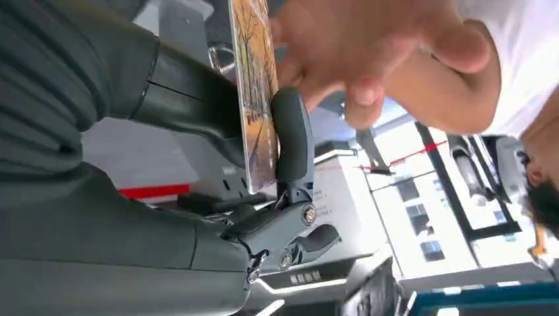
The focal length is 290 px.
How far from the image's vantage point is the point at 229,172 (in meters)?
1.214
